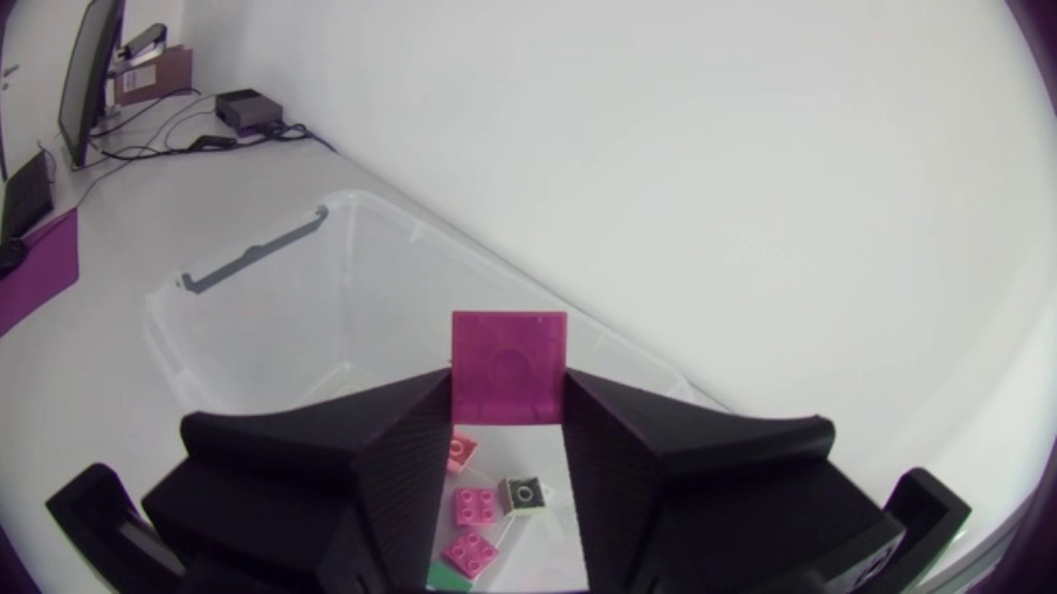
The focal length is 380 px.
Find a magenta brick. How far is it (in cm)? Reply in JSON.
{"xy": [511, 367], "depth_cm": 9.9}
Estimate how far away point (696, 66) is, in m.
0.34
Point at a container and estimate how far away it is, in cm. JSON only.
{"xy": [248, 263], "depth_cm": 20.0}
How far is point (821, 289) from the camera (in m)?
0.35
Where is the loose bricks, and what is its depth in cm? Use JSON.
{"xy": [479, 512], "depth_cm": 25.7}
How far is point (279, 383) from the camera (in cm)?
26.9
